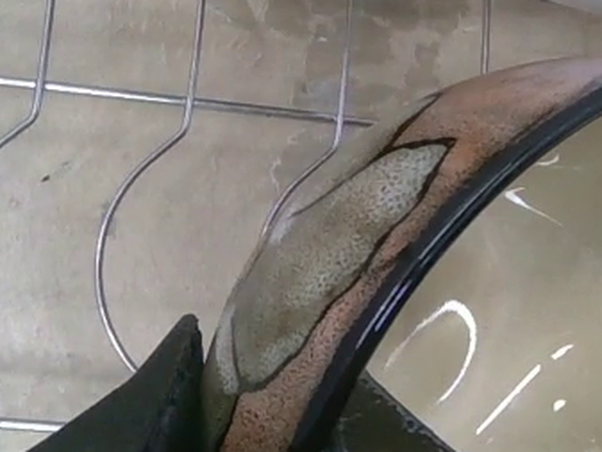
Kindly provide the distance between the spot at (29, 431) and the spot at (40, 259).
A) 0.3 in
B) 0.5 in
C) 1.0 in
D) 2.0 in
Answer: D
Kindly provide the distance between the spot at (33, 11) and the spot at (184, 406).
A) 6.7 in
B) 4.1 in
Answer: A
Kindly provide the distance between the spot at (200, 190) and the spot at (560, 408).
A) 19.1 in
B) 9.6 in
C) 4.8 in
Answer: C
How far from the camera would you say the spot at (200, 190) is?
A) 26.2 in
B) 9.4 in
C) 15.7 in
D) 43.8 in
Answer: B
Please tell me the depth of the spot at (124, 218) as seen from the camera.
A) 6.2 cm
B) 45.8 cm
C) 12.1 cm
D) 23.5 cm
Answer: D
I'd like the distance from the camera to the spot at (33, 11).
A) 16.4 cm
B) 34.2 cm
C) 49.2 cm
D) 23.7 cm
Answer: D
